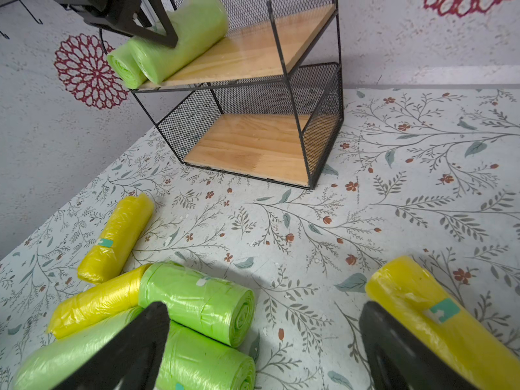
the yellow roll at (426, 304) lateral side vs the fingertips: Right
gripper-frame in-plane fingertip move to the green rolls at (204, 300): 61mm left, 102mm down
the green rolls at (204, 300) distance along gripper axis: 87mm
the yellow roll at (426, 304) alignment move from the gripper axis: 122mm right, 57mm down
